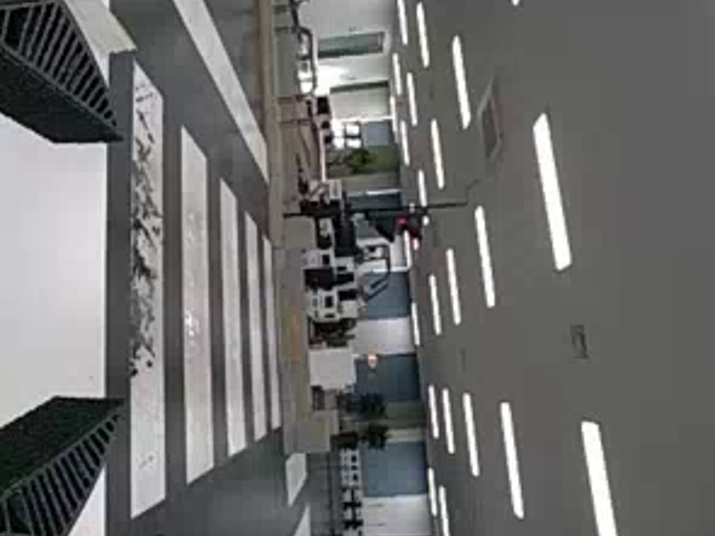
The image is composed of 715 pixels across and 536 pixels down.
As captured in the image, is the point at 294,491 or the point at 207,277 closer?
the point at 207,277

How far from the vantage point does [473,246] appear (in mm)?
7230

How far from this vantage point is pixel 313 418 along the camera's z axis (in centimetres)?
778.8

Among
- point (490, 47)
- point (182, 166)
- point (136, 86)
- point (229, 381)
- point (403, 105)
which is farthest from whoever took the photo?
point (403, 105)

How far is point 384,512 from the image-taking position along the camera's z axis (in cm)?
1329.9

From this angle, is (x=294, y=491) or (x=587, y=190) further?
(x=294, y=491)

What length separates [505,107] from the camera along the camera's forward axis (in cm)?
546.2

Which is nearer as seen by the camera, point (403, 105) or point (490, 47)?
point (490, 47)

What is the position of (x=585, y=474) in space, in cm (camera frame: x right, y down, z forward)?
(173.4, 158.5, 420.3)

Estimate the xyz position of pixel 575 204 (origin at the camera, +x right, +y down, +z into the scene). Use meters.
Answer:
(1.572, -0.460, 3.984)

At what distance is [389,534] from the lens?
1312.9cm

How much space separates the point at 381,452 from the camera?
44.566ft

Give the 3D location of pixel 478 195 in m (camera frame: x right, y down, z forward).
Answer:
(1.501, -0.918, 6.801)

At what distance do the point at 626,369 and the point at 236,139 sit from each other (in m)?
3.78

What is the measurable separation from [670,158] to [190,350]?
2851 mm

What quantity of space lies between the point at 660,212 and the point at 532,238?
2.05 metres

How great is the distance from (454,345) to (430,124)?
399.9 cm

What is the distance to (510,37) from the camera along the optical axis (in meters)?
5.16

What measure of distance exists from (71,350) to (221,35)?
15.938ft

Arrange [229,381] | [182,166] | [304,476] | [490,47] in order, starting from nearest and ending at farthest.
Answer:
[182,166] → [229,381] → [490,47] → [304,476]

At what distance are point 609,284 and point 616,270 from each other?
0.485ft

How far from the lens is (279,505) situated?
224.27 inches

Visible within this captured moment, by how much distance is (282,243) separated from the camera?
22.487 feet
